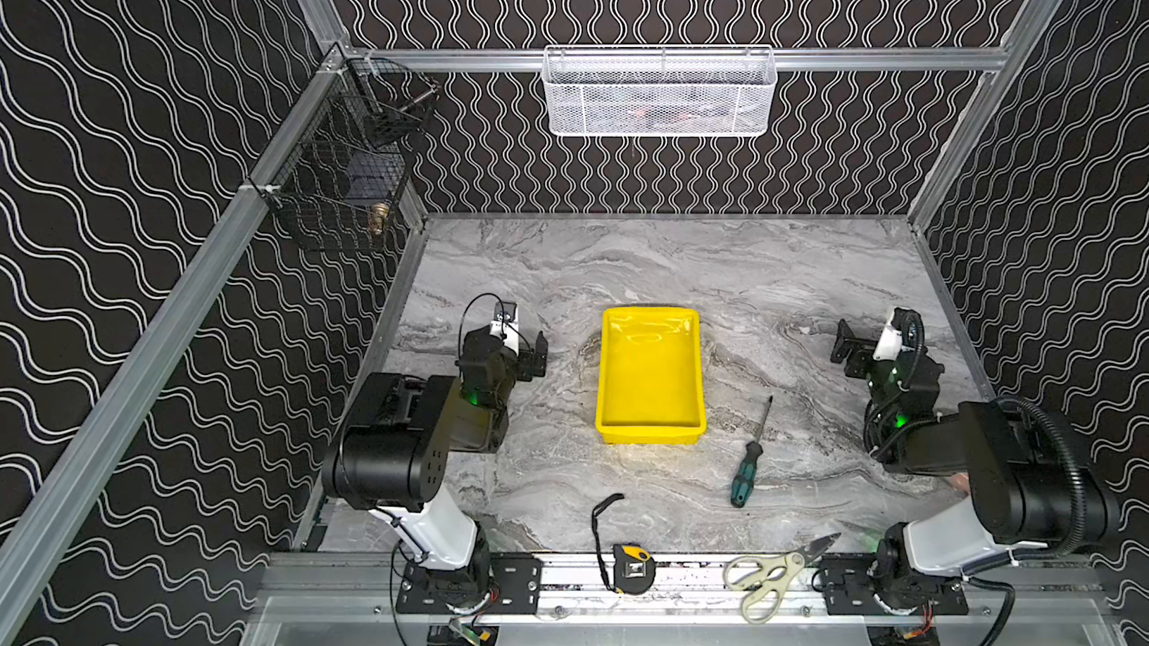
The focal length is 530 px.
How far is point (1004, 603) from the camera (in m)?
0.68
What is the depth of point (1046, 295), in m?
0.86
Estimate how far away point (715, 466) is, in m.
0.87
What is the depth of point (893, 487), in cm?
85.0
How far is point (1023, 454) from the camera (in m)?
0.48
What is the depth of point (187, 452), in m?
0.64
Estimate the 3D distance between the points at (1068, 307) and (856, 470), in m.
0.41
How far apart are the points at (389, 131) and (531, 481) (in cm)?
65.5
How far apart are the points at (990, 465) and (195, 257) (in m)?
0.90
